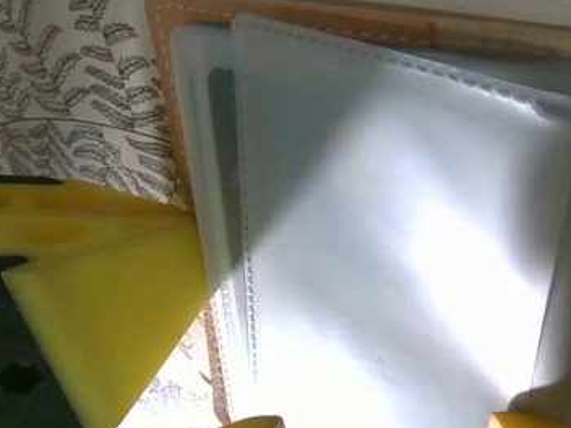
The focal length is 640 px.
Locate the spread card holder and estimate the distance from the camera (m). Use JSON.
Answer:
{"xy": [346, 18], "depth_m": 0.092}

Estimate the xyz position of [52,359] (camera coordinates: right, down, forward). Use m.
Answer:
(-0.037, 0.023, 0.108)

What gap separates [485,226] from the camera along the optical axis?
77 millimetres

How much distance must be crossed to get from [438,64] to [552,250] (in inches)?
1.03

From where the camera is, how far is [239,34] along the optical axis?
0.313ft

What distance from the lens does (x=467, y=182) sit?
7.6cm

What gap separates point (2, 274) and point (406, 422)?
0.218ft

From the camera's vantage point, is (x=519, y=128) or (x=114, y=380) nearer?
(x=519, y=128)

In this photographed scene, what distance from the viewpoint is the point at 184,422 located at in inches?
7.37

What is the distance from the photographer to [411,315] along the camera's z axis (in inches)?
3.62

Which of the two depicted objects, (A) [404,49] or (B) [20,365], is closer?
(A) [404,49]

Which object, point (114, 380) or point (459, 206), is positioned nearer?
point (459, 206)

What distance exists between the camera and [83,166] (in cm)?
16.6

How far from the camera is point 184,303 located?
0.126 m

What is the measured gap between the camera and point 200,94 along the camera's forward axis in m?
0.104

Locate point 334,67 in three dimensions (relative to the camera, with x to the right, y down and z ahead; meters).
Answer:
(0.007, -0.019, 0.084)

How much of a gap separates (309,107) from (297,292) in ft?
0.111
